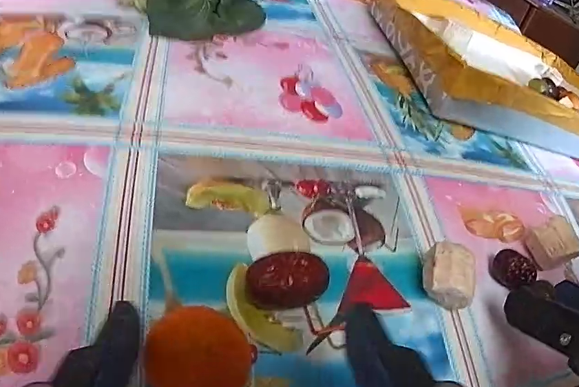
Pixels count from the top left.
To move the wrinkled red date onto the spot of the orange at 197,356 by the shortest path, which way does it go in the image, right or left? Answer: left
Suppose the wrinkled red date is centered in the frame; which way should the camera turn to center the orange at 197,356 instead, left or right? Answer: left
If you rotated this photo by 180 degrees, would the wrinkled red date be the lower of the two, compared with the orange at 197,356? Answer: yes
